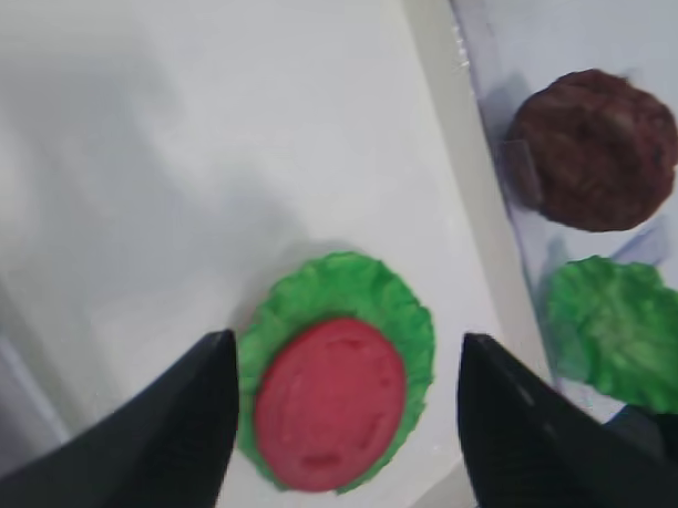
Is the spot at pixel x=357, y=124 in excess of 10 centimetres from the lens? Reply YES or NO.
YES
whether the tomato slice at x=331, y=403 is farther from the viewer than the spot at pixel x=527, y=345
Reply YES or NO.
NO
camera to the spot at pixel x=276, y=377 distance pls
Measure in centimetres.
Approx. 24.2 centimetres
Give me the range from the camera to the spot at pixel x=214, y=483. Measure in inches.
Approx. 4.2 inches
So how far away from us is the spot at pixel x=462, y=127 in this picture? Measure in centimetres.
Approx. 29.9 centimetres
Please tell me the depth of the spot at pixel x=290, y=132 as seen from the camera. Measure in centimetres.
Approx. 25.8 centimetres
